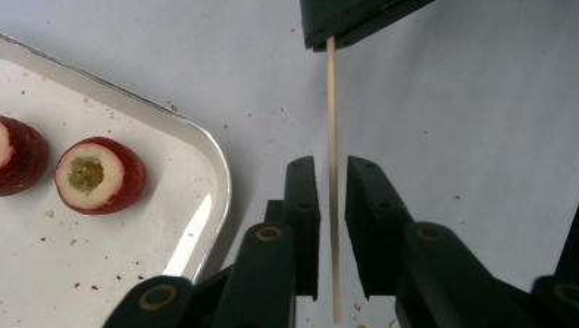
Point column 450, row 177 is further than point column 565, row 290 by how much (metres)?
Answer:
Around 0.087 meters.
Please determine how far apart the tray at pixel column 197, row 158 and point column 199, row 159 are. (Unit: metres)
Answer:
Around 0.001 meters.
From the camera, how far is point column 429, row 130 (metres)?
Answer:
Around 0.143 meters.
Quick sanity check: the tray at pixel column 197, row 158 more than 0.078 meters out from the camera? True or false?
Answer:
True.
What's the range from the camera to point column 199, row 159 (metres)?
Answer:
Around 0.141 meters.
